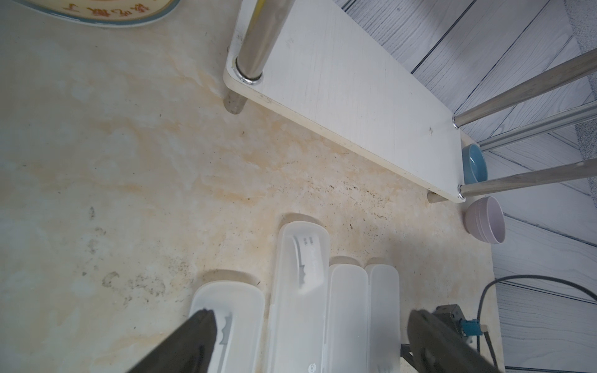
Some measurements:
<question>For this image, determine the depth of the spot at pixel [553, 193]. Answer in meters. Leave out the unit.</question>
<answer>0.582</answer>
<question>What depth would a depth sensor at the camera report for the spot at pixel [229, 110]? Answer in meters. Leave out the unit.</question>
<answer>0.259</answer>
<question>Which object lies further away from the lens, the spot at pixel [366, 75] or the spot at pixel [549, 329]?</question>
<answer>spot at pixel [549, 329]</answer>
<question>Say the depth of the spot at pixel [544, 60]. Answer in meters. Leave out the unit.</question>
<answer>0.478</answer>
